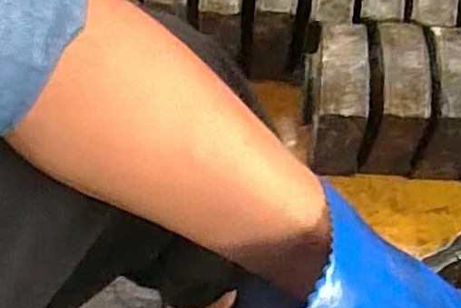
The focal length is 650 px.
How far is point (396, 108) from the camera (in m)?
0.88
